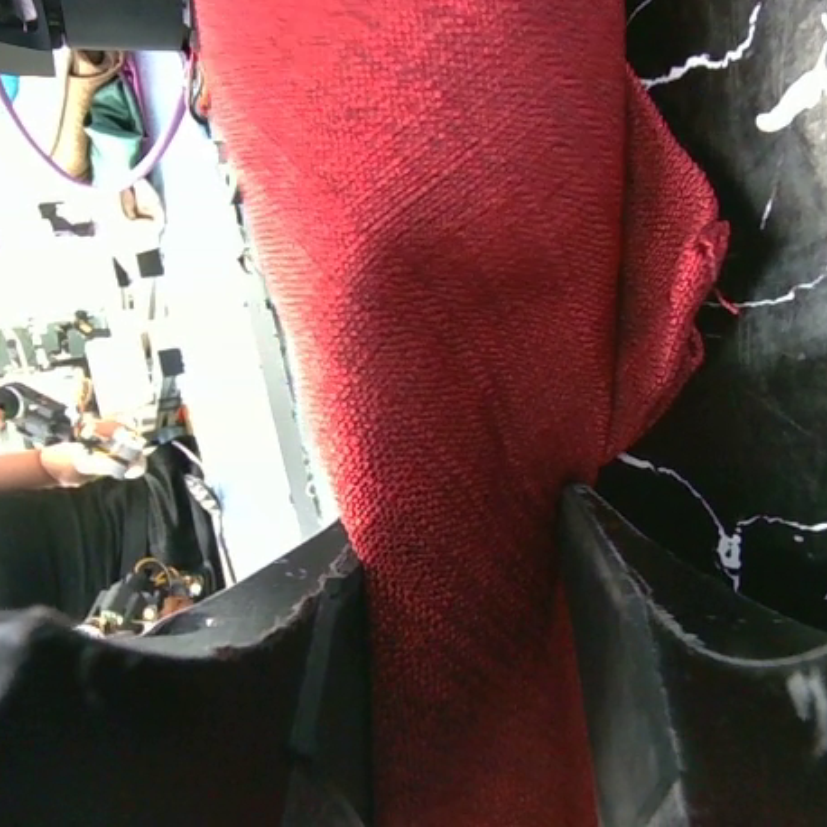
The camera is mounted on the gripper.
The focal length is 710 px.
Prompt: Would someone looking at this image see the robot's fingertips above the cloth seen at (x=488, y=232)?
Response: no

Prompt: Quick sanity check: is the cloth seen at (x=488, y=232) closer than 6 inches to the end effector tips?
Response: yes

